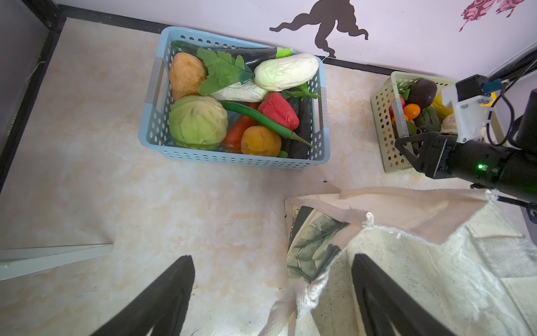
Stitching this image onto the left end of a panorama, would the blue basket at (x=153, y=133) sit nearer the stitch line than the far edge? no
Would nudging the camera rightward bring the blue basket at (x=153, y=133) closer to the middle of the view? no
